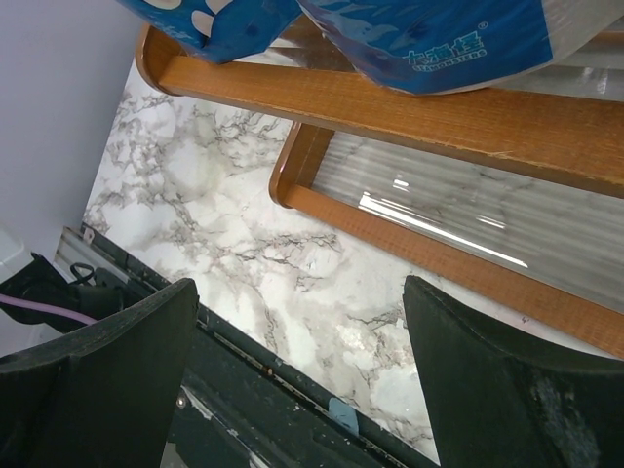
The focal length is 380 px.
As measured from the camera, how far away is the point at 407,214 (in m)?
0.288

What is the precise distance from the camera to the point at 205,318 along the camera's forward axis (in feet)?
1.418

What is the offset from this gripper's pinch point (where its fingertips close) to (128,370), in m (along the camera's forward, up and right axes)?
(-0.054, -0.014, -0.041)

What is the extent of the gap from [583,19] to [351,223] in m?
0.211

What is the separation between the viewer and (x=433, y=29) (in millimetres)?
88

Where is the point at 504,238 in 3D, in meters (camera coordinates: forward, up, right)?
(0.243, -0.002, 0.121)

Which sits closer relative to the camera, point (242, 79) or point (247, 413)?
point (242, 79)

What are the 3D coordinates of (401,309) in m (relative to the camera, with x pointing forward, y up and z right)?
(0.277, -0.053, 0.063)

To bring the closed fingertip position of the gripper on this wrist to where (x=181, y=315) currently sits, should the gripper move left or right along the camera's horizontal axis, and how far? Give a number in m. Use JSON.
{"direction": "left", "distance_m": 0.040}

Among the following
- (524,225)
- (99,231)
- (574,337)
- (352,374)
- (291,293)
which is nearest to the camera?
(574,337)

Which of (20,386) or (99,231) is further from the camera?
(99,231)

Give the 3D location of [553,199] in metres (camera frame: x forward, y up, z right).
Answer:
(0.230, 0.022, 0.145)

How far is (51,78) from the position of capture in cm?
62.7

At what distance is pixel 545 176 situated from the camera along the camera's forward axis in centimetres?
9.7

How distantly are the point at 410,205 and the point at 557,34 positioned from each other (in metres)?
0.203

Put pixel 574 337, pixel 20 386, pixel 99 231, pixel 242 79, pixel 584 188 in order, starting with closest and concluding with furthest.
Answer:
pixel 20 386
pixel 584 188
pixel 242 79
pixel 574 337
pixel 99 231

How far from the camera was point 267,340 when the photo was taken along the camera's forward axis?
35.1 cm

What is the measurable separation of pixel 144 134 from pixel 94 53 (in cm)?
22.3

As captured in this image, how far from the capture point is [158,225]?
50.5 centimetres

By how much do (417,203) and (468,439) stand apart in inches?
8.41

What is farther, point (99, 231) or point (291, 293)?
point (99, 231)

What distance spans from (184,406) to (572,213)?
1.280 feet

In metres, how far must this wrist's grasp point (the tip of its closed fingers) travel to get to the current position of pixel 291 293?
0.198

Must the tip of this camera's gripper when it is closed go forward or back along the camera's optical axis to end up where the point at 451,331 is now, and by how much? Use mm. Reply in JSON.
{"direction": "back", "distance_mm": 53}

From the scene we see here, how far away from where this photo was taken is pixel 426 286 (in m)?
0.127

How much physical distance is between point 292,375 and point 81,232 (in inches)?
21.48

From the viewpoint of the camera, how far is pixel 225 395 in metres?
0.371
